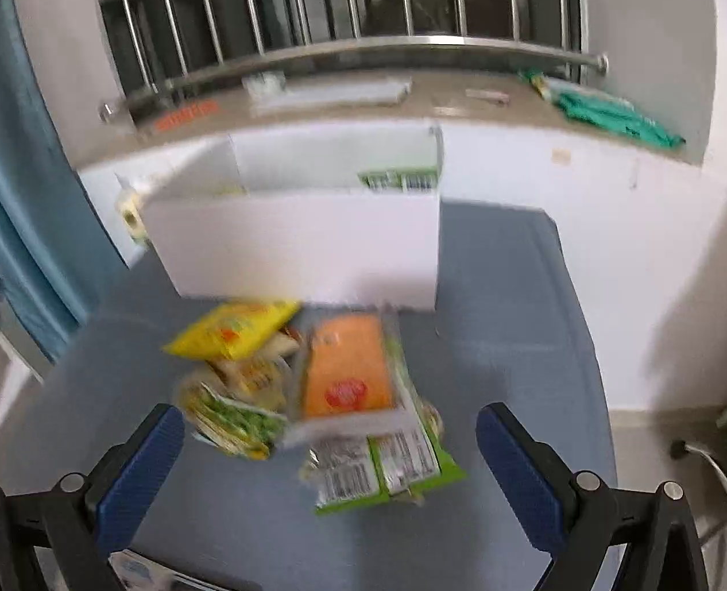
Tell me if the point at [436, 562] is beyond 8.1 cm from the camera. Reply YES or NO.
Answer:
YES.
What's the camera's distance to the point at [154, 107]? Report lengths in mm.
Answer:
838 mm.
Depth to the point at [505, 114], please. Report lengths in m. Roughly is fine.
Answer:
0.42 m.
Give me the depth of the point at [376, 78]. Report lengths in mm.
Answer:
686 mm.
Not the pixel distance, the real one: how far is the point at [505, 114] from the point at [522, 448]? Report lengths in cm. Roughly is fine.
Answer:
48 cm.
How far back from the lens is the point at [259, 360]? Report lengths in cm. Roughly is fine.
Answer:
25 cm.
